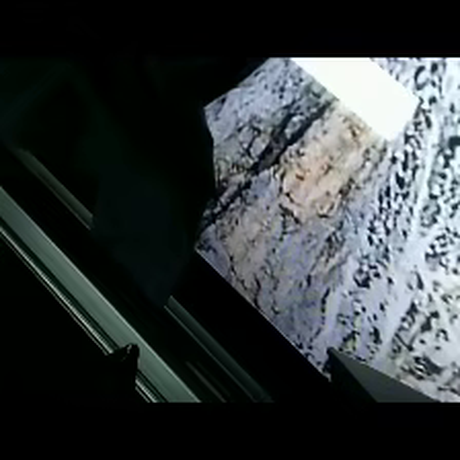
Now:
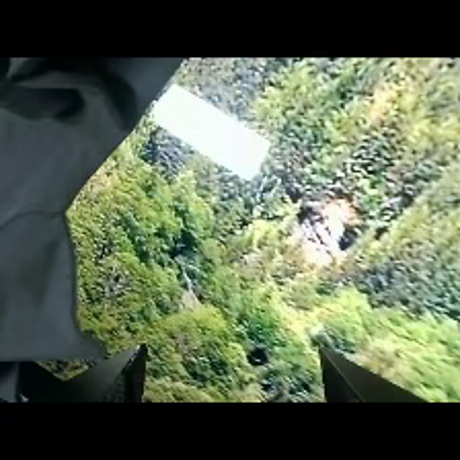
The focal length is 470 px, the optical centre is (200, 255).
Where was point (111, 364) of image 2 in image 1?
on the gripper
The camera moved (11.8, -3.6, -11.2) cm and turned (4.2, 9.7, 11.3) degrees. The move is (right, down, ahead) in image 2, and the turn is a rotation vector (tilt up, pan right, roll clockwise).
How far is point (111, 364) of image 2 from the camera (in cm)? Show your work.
Match in image 1: it moves with the camera, so can't triangulate
Depth ≈ 16.6 cm
